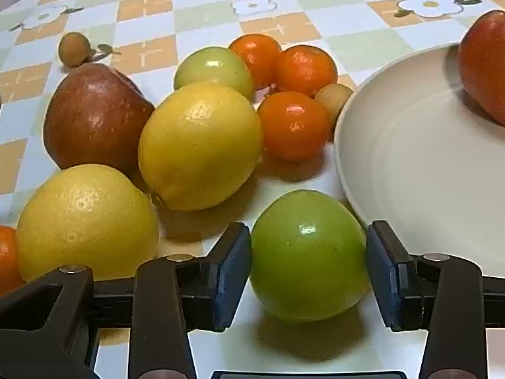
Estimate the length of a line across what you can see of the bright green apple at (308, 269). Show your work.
True size ≈ 4.1 cm
Endpoints: (301, 189), (313, 321)
Size in pixels = √((313 − 301)² + (321 − 189)²) = 133 px
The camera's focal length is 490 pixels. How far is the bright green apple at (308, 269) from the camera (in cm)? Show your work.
Depth = focal length × true size / size in pixels = 490 × 4.1 / 133 = 15.1 cm
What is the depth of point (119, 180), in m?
0.187
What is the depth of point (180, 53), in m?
0.369
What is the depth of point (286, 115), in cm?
24.4
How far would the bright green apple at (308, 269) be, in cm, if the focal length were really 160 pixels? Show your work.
Depth = focal length × true size / size in pixels = 160 × 4.1 / 133 = 4.9 cm
